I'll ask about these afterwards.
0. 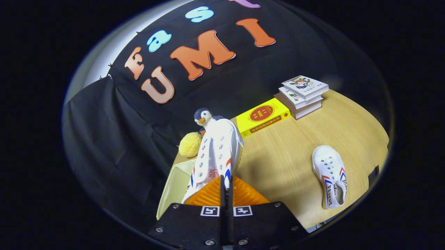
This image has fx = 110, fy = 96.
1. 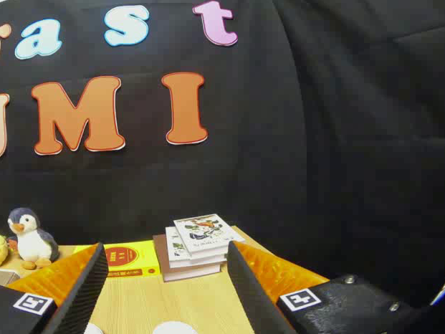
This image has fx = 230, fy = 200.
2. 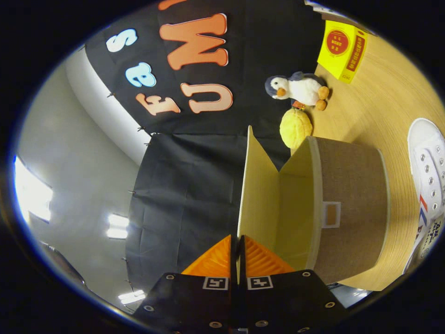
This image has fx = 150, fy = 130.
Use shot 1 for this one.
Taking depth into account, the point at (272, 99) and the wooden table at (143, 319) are 100.6cm apart.
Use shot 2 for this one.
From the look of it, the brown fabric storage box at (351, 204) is 14.3cm from the camera.
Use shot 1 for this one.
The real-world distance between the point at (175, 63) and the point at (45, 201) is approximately 81.8cm.
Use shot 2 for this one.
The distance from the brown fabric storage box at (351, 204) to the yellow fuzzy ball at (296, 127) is 42.2cm.
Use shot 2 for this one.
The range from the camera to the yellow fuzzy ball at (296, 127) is 48.8cm.
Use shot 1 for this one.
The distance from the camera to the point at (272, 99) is 99.2cm.
